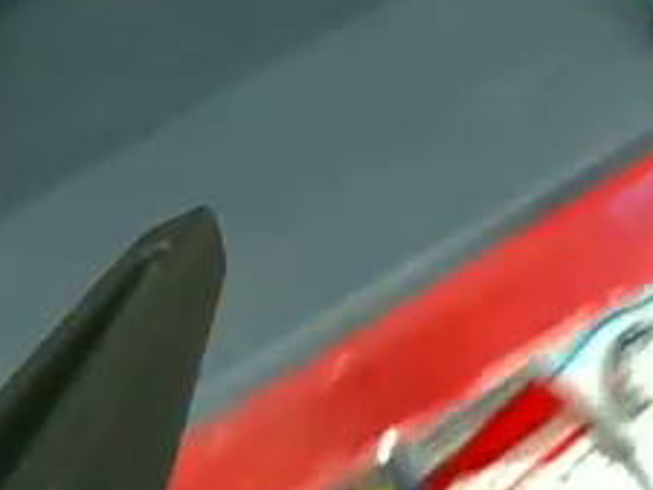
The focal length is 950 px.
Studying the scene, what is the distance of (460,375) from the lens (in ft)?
0.993

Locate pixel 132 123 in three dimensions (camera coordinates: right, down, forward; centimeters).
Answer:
(-7.7, -5.0, 42.3)

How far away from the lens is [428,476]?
691 millimetres

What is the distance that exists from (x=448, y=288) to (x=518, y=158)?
0.055 metres

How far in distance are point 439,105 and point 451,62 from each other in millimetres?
23

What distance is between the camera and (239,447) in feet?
0.980

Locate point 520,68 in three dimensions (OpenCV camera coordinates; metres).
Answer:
(0.072, -0.065, 0.349)

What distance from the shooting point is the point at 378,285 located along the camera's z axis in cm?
30.9

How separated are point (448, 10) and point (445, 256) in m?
0.129

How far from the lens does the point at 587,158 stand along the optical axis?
0.306 meters

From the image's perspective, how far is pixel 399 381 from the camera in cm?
30.0

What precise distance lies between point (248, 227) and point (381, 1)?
4.86 inches

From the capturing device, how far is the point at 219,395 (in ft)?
1.012

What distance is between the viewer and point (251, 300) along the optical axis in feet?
1.080

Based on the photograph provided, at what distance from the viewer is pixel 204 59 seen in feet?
1.415

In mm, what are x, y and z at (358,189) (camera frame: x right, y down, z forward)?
(13, -19, 342)

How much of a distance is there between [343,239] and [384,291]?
0.031 m
